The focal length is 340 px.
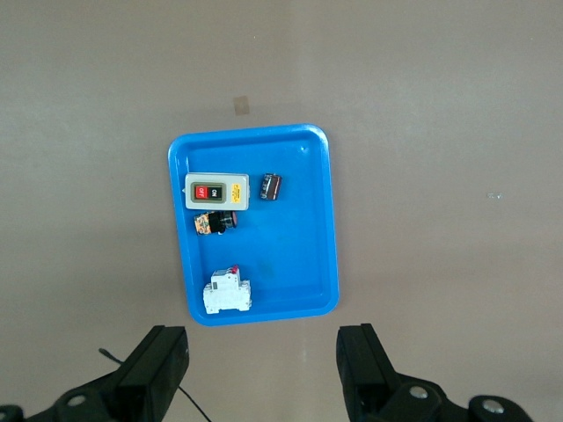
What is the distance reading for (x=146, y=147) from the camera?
57.8 cm

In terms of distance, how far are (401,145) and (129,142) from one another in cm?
46.7

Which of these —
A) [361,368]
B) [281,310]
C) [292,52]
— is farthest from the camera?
[281,310]

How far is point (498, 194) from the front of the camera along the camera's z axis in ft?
2.009

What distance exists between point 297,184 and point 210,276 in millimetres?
227

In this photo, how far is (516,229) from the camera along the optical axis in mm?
623

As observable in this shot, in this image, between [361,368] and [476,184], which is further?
[476,184]

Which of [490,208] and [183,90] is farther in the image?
[490,208]

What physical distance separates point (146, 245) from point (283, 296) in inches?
10.33

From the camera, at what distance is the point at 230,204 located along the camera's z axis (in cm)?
54.5

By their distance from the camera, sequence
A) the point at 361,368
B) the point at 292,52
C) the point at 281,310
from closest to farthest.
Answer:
the point at 361,368
the point at 292,52
the point at 281,310

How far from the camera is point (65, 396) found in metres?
0.135

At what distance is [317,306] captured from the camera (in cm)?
60.7

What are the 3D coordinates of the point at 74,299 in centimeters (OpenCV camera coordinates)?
(-38.1, 15.4, 61.4)

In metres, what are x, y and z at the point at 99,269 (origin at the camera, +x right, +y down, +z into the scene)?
(-0.330, 0.098, 0.607)

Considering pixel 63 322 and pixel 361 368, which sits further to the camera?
pixel 63 322

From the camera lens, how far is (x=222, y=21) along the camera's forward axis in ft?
1.811

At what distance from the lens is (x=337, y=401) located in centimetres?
66.4

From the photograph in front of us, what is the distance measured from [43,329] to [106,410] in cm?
63.1

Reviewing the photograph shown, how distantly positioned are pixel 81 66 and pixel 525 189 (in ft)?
2.618

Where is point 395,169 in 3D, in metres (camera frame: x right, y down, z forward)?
(0.196, -0.080, 0.599)

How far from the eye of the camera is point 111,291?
614mm

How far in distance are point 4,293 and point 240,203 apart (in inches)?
18.29
